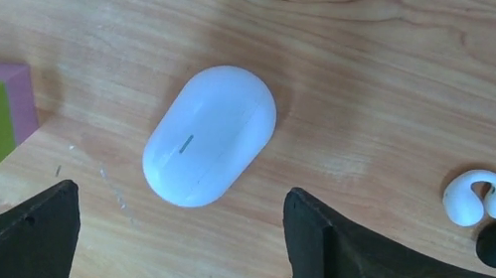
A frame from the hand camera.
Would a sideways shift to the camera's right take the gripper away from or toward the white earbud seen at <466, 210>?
Toward.
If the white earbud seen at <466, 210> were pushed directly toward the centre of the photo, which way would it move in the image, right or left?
Left.
